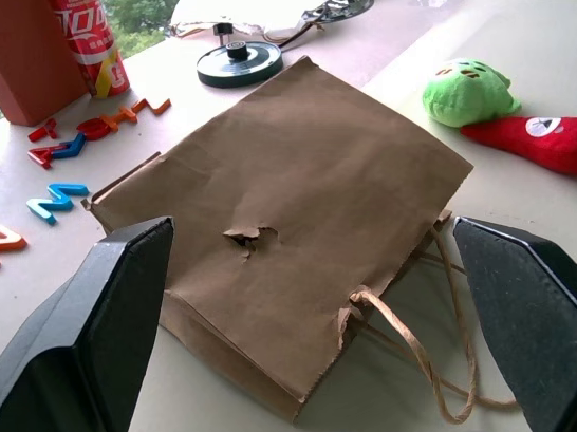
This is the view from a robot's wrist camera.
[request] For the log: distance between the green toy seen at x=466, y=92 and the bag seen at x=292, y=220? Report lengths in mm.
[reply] 226 millimetres
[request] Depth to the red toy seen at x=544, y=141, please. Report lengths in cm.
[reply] 33.0 centimetres
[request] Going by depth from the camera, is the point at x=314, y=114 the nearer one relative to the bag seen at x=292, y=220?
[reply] nope
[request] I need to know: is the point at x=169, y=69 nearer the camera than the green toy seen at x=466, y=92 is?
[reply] nope
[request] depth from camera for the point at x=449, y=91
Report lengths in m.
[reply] 0.364 metres
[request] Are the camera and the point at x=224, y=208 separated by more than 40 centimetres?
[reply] nope
